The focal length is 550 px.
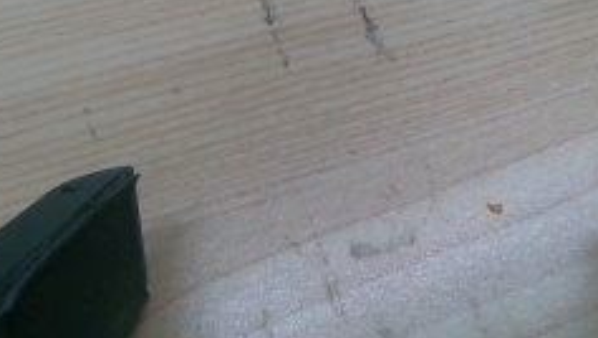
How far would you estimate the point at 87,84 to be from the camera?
0.122 meters

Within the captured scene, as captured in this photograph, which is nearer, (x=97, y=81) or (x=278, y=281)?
(x=278, y=281)

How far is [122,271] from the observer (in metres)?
0.080

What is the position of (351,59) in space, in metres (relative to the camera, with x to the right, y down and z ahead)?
(0.012, -0.024, 0.121)

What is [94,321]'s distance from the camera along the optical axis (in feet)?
0.241

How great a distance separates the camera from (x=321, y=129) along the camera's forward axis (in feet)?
0.372

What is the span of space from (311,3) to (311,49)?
0.013m

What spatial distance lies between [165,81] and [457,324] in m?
0.078

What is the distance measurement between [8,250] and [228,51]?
0.071 m

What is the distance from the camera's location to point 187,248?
104 millimetres

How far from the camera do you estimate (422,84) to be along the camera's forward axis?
11.6 centimetres

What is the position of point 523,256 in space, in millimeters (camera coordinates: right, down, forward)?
(42, 16, 99)

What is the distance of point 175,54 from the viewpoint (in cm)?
12.4

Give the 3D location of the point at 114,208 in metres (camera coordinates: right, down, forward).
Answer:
(-0.025, 0.005, 0.078)

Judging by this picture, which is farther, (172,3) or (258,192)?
(172,3)

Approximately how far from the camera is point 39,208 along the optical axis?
0.074m

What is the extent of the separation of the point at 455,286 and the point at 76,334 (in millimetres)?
62

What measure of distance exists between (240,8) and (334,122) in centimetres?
3.8

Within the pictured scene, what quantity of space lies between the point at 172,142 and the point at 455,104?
2.34 inches

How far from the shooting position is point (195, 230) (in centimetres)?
10.6

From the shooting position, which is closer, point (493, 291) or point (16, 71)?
point (493, 291)
